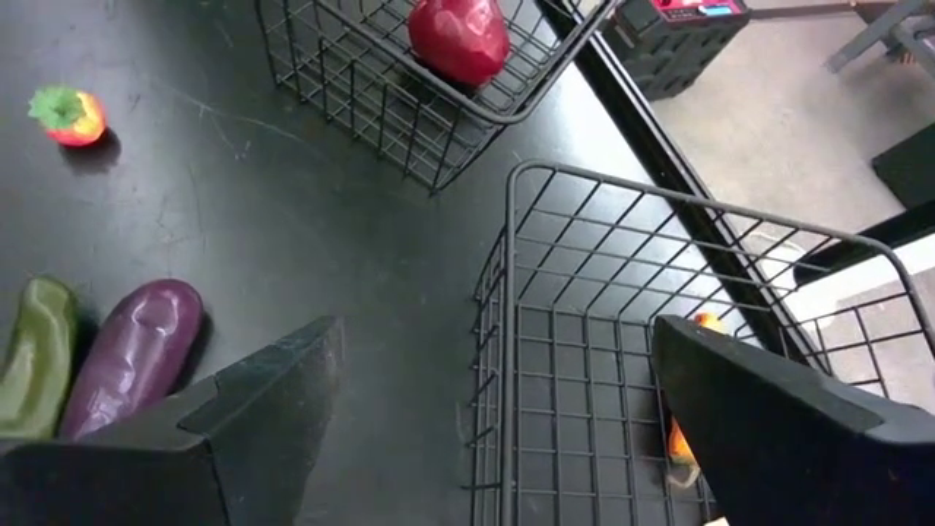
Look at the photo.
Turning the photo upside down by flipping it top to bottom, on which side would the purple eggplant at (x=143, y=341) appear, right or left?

left

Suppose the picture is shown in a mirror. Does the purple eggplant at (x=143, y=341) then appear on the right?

yes

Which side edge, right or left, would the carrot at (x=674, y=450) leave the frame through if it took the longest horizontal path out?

left

